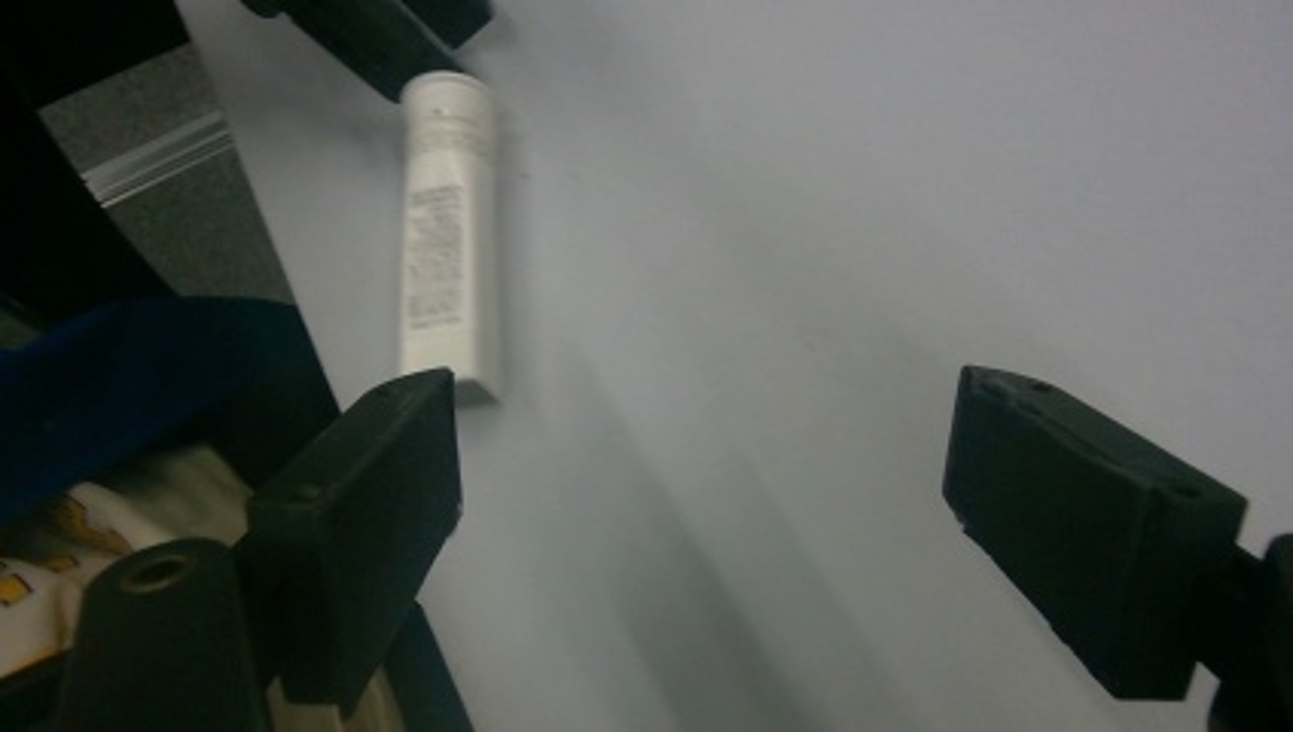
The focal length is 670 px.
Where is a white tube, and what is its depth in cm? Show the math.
Position in the image: (449, 340)
Endpoints: (404, 237), (492, 237)
Size in the image = 492 - 404 = 88 px
Real size ~ 2.2 cm
Depth = focal length * real size / size in the image = 670 * 2.2 / 88 = 16.8 cm
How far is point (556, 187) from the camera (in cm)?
18.7
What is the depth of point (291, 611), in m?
0.064
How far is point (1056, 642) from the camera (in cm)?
12.7
